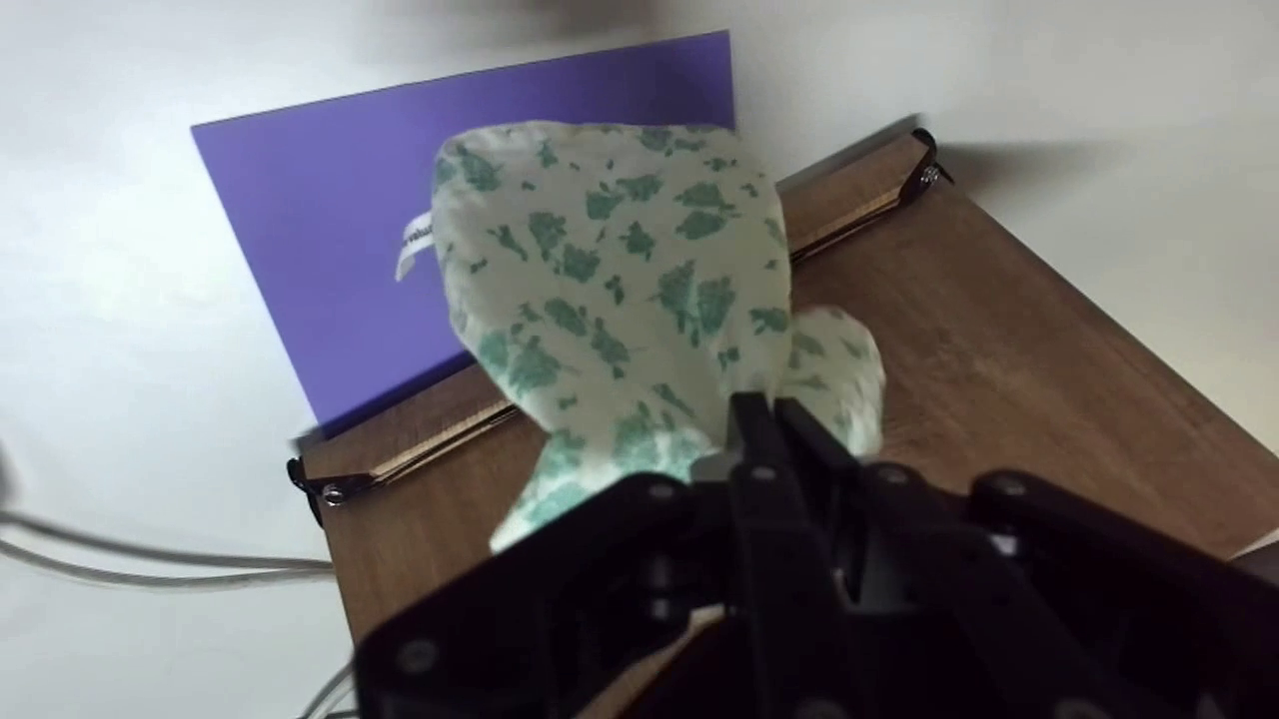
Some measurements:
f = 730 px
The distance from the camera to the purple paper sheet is 349 mm.
